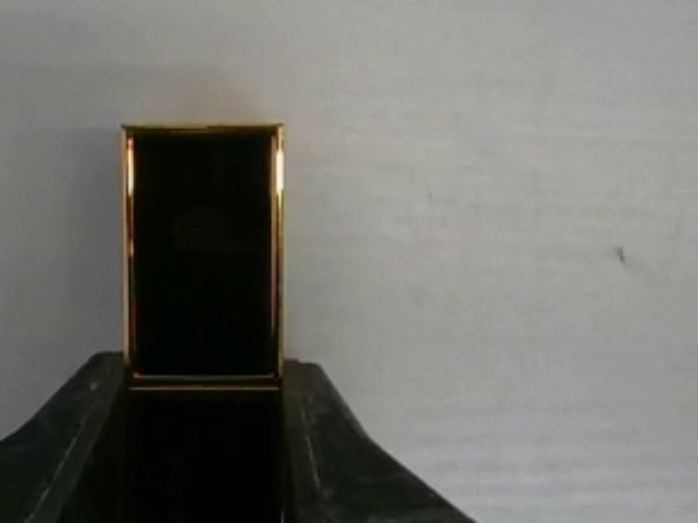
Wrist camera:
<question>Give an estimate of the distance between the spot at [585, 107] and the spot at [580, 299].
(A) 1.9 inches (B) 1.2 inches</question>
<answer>B</answer>
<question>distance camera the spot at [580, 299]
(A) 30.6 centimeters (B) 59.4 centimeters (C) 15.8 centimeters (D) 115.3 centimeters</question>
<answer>C</answer>
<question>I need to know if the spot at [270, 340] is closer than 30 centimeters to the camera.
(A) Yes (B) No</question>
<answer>A</answer>
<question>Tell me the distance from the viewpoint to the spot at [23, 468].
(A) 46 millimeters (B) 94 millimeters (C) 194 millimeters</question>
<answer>B</answer>
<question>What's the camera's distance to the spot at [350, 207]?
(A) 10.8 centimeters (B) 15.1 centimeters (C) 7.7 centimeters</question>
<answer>B</answer>
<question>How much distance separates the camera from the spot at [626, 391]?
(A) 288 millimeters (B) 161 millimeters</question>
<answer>B</answer>
